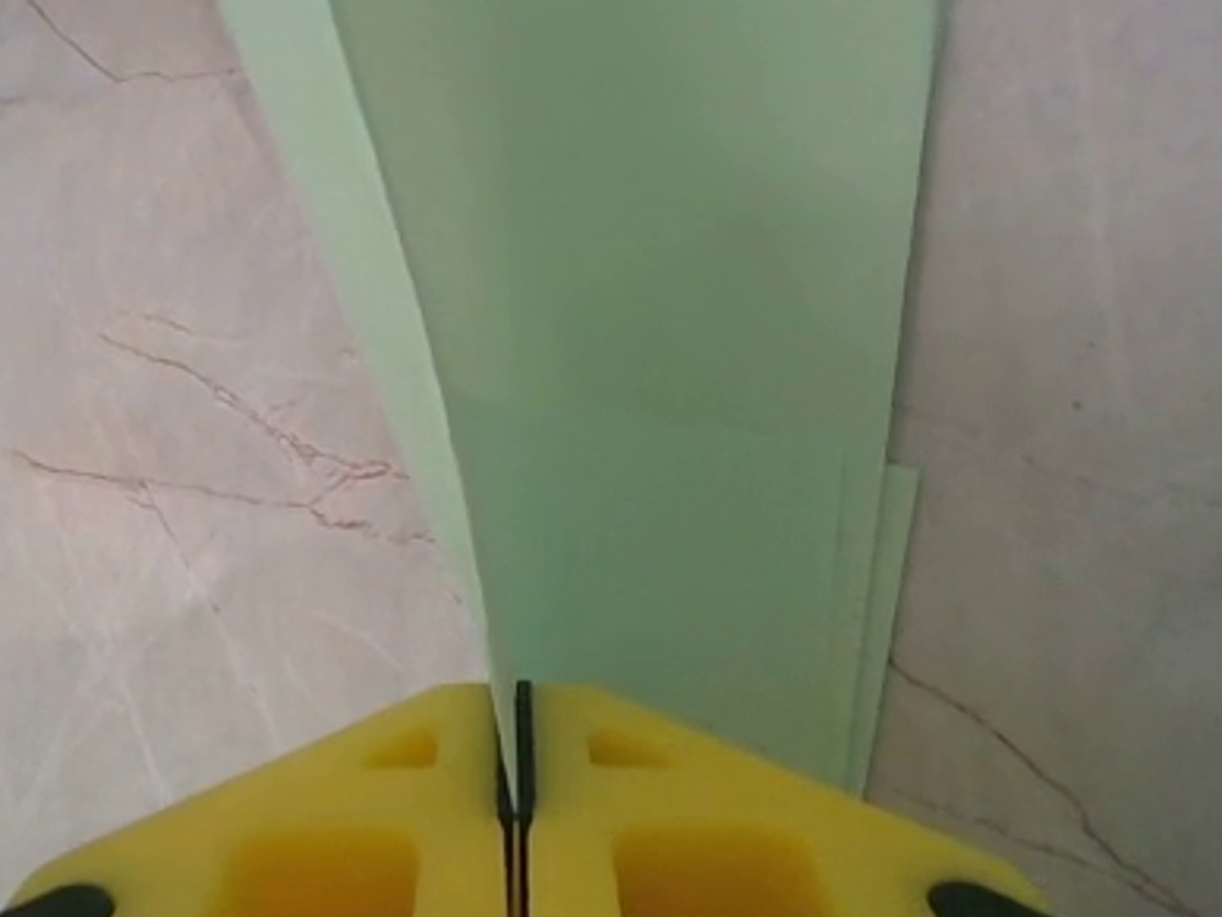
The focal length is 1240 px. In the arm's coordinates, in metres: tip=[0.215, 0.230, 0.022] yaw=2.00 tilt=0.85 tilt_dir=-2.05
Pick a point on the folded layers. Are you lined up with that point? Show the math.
Folded layers: at (609, 92)
Going straight down, the gripper lands at: (618, 722)
Gap right in the image ≈ 0.003 m
Gap up in the image ≈ 0.055 m
Image right, in the arm's axes = (cos(yaw), sin(yaw)) = (cos(2.00), sin(2.00)) = (-0.416, 0.909)
Image up, in the arm's axes = (-sin(yaw), cos(yaw)) = (-0.909, -0.416)
Move = gap right × image right + gap up × image up = 0.003 × (-0.416, 0.909) + 0.055 × (-0.909, -0.416) = (-0.051, -0.020) m
New position = tip + move = (0.215, 0.230) + (-0.051, -0.020) = (0.164, 0.210) m
Distance to move = √((-0.051)² + (-0.020)²) = 0.055 m
Lined up (within 0.02 m)? 0.055 ≥ 0.02, so no
